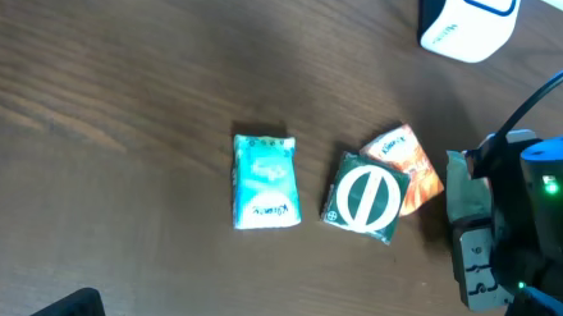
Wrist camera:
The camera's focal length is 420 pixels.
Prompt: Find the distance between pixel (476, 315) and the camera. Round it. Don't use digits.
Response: Sixteen inches.

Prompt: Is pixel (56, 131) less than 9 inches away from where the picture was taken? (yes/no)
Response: No.

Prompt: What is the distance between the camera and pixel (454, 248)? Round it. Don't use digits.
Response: Thirteen inches.

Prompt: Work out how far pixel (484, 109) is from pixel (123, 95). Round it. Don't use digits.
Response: Fifteen inches.

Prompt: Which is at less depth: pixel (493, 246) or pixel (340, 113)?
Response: Pixel (493, 246).

